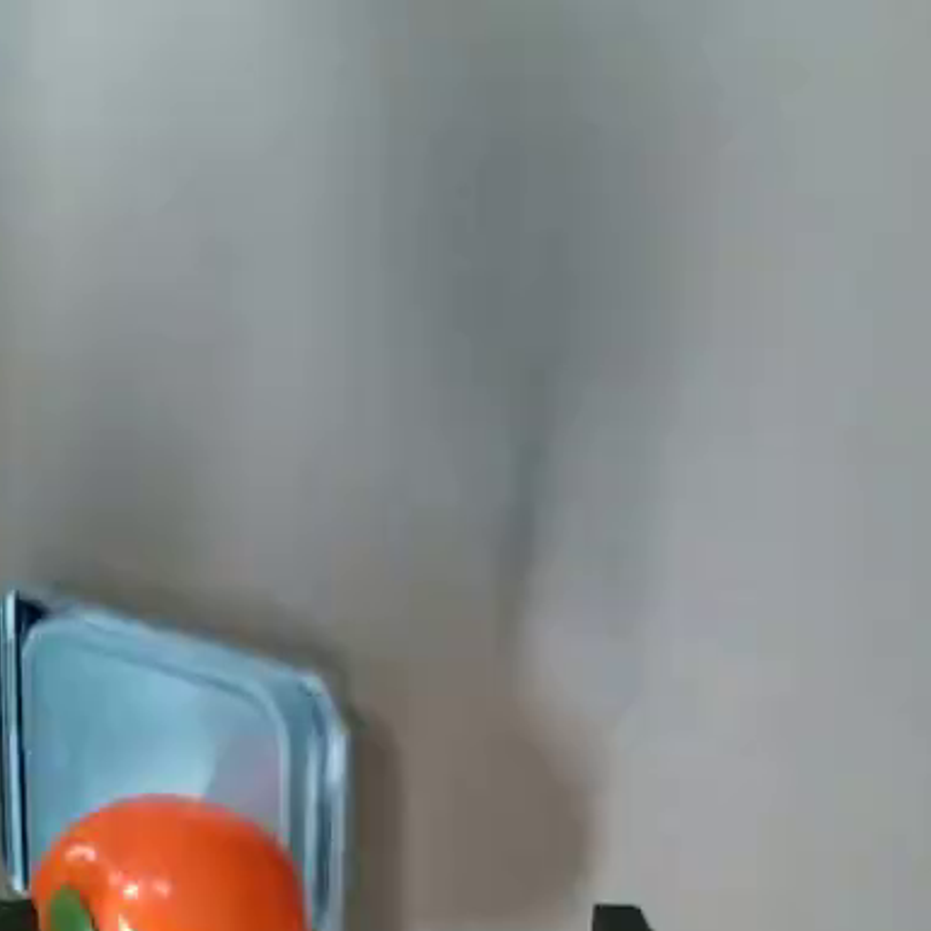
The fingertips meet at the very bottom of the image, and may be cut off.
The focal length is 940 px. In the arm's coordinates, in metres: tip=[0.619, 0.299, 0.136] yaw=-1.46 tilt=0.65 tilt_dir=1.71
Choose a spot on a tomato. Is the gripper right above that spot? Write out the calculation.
Tomato: pixel (168, 900)
Where the gripper would land: (633, 728)
Error right in the image ≈ -0.089 m
Error up in the image ≈ -0.040 m
Image right, in the arm's axes = (cos(yaw), sin(yaw)) = (cos(-1.46), sin(-1.46)) = (0.111, -0.994)
Image up, in the arm's axes = (-sin(yaw), cos(yaw)) = (0.994, 0.111)
Move = error right × image right + error up × image up = -0.089 × (0.111, -0.994) + (-0.040) × (0.994, 0.111) = (-0.050, 0.084) m
New position = tip + move = (0.619, 0.299) + (-0.050, 0.084) = (0.569, 0.383) m
Distance to move = √((-0.050)² + 0.084²) = 0.098 m
Lined up (within 0.02 m)? 0.098 ≥ 0.02, so no
